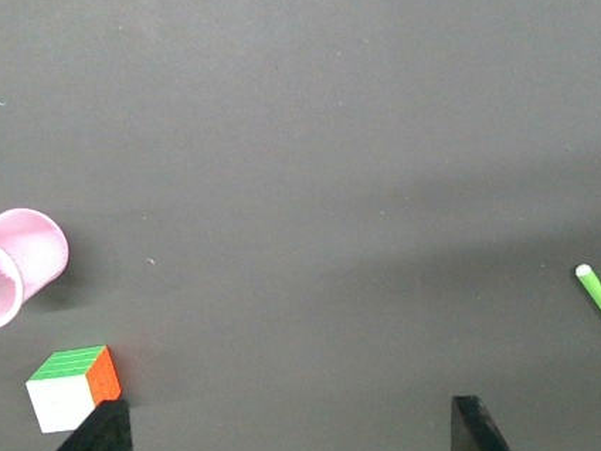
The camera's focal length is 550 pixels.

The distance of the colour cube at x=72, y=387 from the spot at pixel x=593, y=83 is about 57.8 centimeters.
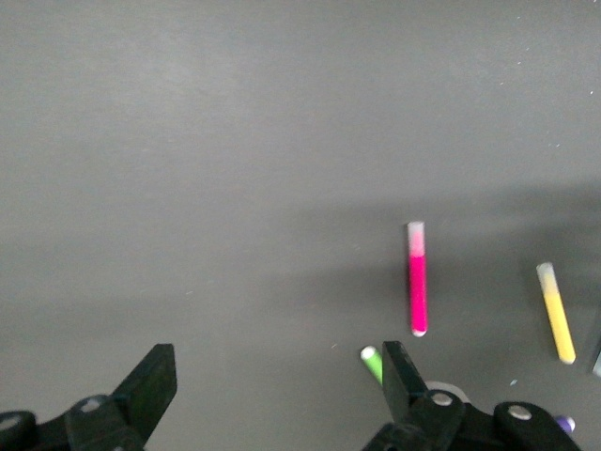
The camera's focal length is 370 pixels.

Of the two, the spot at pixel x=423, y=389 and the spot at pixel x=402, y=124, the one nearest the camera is the spot at pixel x=423, y=389.
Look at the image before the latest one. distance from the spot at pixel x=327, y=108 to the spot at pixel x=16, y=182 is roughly 31.5 centimeters
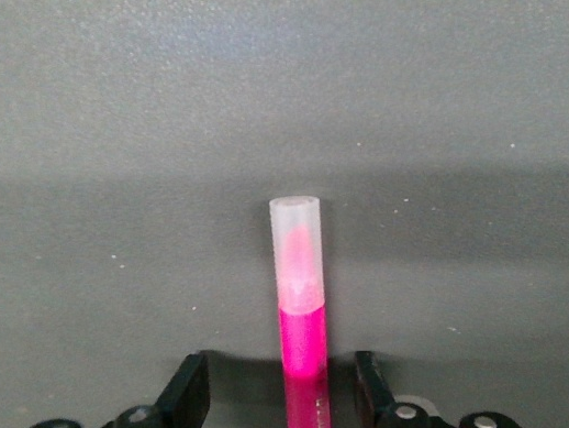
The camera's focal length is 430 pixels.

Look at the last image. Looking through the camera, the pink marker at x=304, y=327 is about 13.8 centimeters away.
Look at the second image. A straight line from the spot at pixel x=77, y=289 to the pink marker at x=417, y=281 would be 37.3 centimeters long.
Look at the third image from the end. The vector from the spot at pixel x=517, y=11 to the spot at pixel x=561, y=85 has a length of 8.1 centimeters.
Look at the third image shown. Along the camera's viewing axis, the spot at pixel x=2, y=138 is 14.7 centimeters out.
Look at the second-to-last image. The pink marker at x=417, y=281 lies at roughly 40.1 centimeters from the camera.
